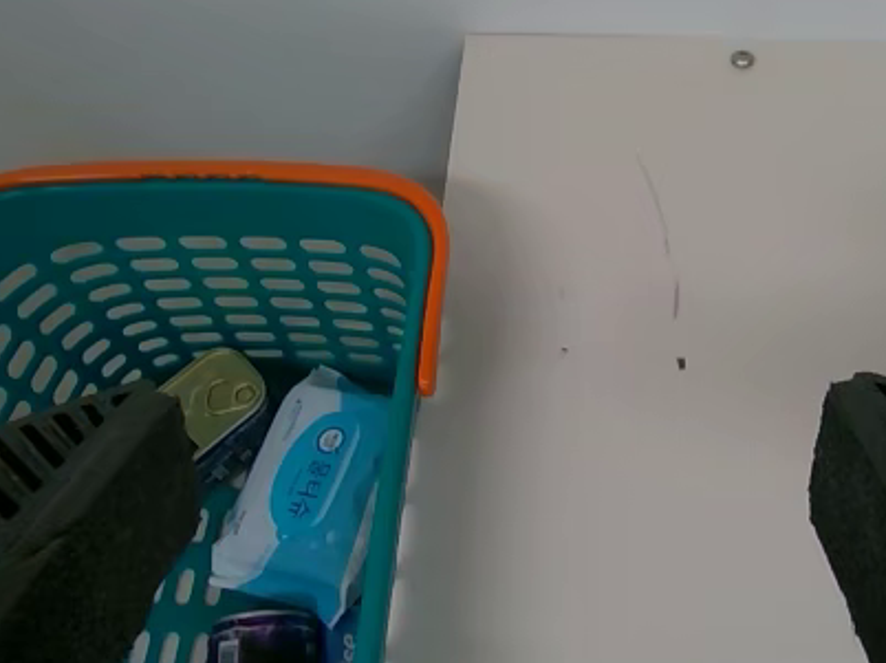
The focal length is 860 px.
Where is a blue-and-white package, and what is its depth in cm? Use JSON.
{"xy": [292, 545], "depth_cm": 47.9}
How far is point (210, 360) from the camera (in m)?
0.535
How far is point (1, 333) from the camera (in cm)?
45.1
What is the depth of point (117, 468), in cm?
9.3
